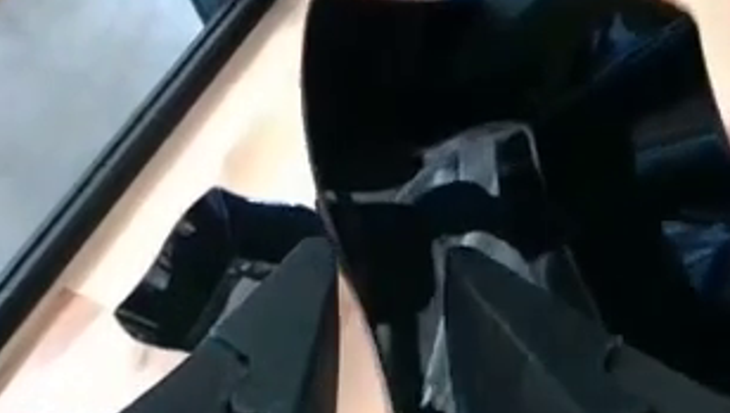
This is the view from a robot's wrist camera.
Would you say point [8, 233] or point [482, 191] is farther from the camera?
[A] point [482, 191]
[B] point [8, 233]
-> B
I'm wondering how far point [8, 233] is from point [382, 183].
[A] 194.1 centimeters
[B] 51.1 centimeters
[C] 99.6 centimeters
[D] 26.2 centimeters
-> A
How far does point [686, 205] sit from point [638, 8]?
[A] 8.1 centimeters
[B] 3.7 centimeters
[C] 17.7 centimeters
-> B
